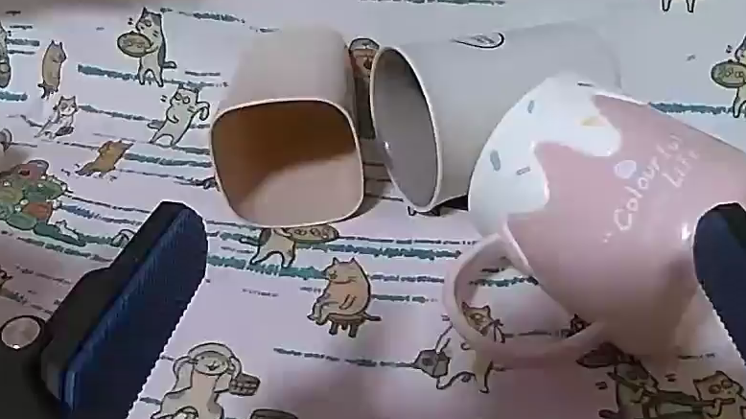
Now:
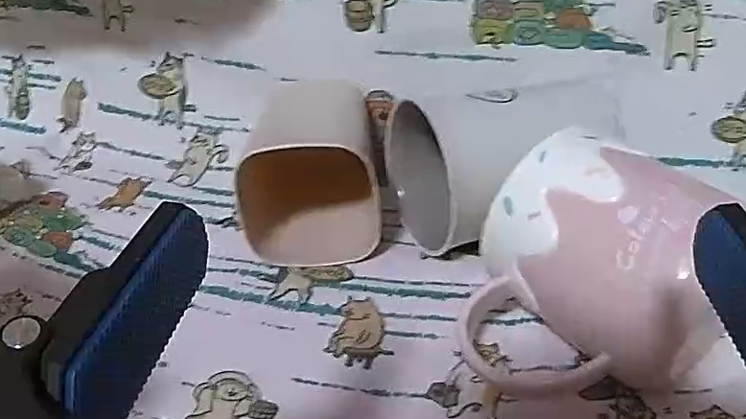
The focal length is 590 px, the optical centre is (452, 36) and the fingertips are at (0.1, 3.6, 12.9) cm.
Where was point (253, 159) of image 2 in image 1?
[232, 115]
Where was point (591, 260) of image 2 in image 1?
[586, 218]
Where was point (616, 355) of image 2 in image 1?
[613, 321]
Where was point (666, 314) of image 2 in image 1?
[668, 278]
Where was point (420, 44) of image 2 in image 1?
out of view
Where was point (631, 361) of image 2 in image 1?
[630, 327]
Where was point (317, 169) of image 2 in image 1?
[298, 123]
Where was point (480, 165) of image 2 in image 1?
[468, 115]
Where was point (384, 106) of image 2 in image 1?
[368, 55]
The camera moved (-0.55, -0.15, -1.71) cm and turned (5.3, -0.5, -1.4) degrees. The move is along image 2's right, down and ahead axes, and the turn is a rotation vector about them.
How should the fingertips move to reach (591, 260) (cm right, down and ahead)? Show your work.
Same point in image 1: (586, 218)
Lens distortion: too large to triangulate
Depth by eye ≈ 19.2 cm
Right of the camera ≈ 4.9 cm
Down from the camera ≈ 7.8 cm
From the fingertips = (right, down, depth) - fingertips = (4.9, 7.8, 19.2) - (0.1, 3.6, 12.9) = (4.8, 4.2, 6.3) cm
Between the fingers? no
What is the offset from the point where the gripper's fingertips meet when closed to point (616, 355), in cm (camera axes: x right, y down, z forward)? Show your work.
Same point in image 1: (613, 321)
Lens distortion: too large to triangulate
Depth by eye ≈ 18.0 cm
Right of the camera ≈ 5.8 cm
Down from the camera ≈ 11.2 cm
From the fingertips = (right, down, depth) - fingertips = (5.8, 11.2, 18.0) - (0.1, 3.6, 12.9) = (5.7, 7.6, 5.1) cm
Between the fingers? no
